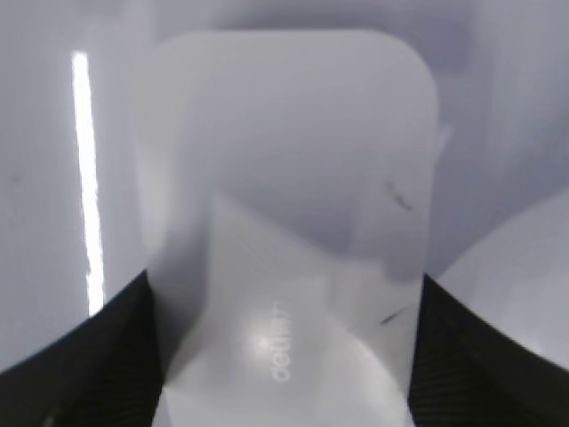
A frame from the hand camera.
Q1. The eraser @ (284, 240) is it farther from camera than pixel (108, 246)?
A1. no

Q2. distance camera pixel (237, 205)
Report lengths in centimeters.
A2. 9.0 cm

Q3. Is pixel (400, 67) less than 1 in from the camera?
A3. no

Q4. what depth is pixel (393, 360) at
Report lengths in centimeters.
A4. 10.0 cm

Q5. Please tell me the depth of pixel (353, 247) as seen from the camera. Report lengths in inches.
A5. 3.6 in

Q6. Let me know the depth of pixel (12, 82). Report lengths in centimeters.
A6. 10.3 cm

